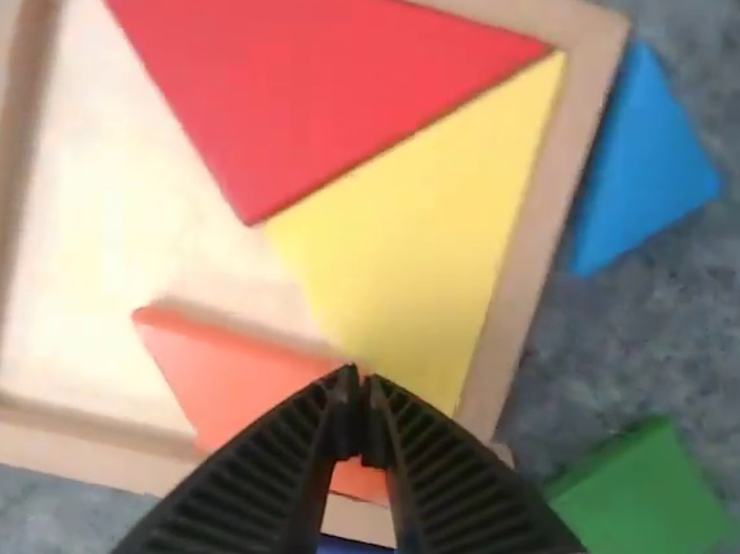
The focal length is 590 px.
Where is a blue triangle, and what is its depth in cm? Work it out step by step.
Position in the image: (636, 163)
Opposite edges: (594, 154), (716, 194)
Apparent size = sqrt((716 - 594)**2 + (194 - 154)**2) = 128 px
Actual size ~ 2.5 cm
Distance from the camera = focal length * actual size / apparent size = 590 * 2.5 / 128 = 11.5 cm
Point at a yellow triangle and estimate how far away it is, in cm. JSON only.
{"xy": [420, 268], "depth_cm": 11.9}
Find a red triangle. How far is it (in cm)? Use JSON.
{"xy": [303, 87], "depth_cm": 11.2}
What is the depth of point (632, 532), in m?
0.133
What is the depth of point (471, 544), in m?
0.081
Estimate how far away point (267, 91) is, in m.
0.112
